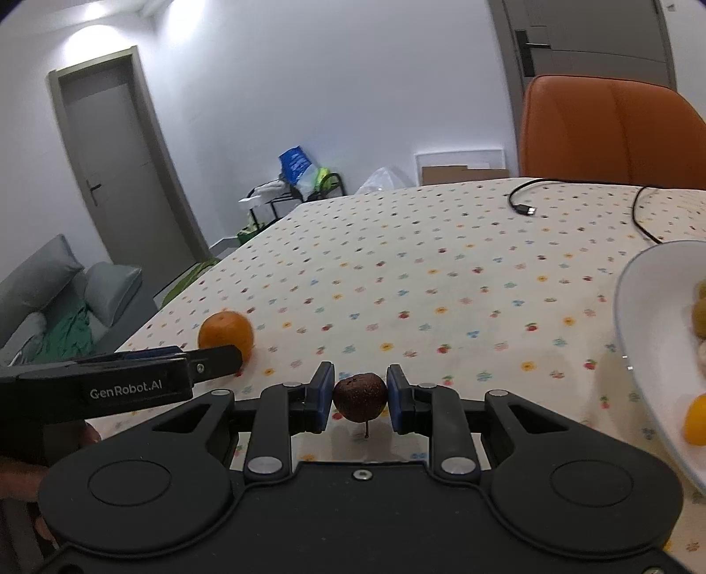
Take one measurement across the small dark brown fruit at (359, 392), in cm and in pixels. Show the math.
True size ≈ 1.9 cm
Edges: (357, 374), (363, 422)
Size in pixels = √((363 − 357)² + (422 − 374)²) = 48 px
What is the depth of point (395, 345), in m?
0.207
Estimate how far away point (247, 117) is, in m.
1.854
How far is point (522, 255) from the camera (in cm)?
25.2
